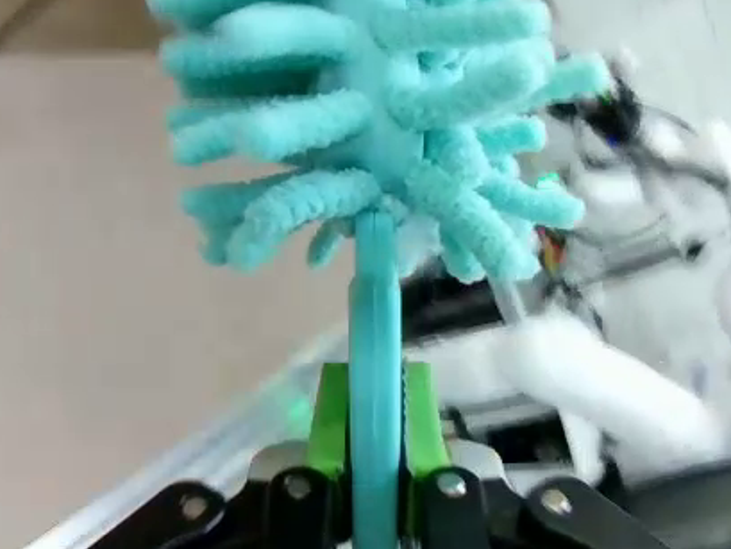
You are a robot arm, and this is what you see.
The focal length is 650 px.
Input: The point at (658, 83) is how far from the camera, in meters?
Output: It's about 3.208m away.
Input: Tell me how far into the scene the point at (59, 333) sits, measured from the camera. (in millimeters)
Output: The depth is 494mm.
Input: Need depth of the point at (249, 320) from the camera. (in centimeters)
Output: I'd estimate 71.5cm.
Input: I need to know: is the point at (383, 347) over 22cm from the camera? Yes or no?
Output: No
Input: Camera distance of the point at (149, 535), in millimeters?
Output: I'd estimate 89mm.
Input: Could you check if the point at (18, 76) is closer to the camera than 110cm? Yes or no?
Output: Yes
